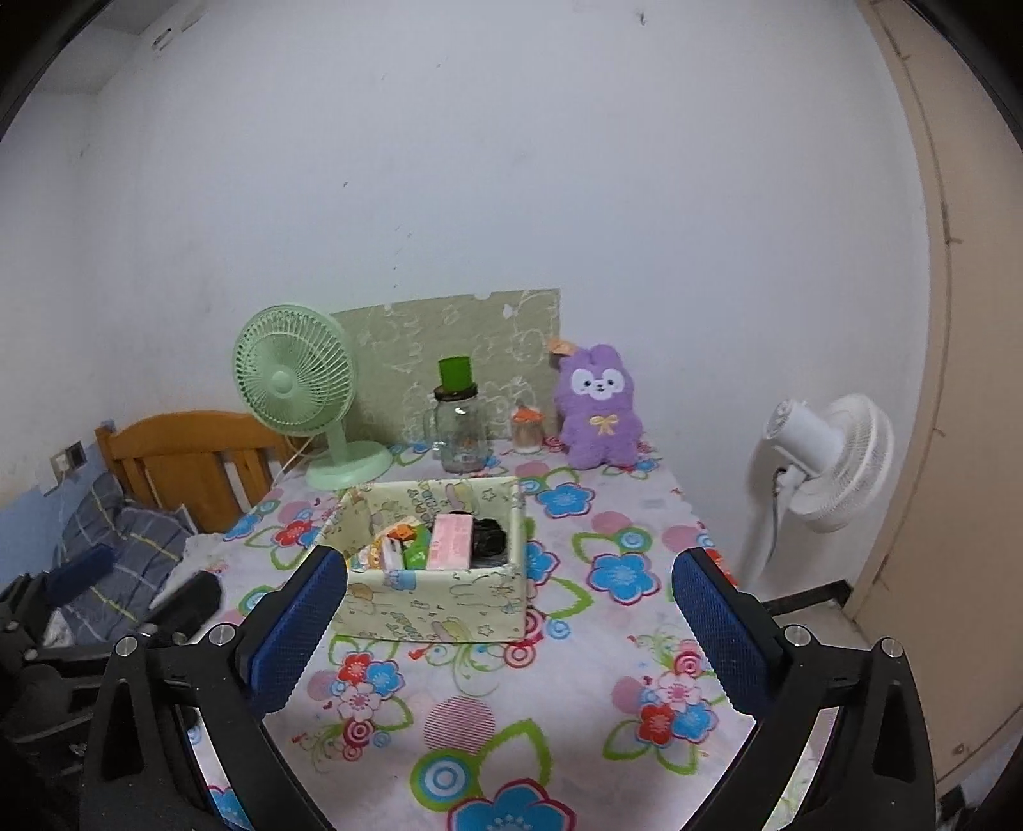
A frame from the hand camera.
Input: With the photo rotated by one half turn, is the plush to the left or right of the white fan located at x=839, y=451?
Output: Right.
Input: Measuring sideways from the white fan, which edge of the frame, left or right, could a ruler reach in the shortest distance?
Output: Right.
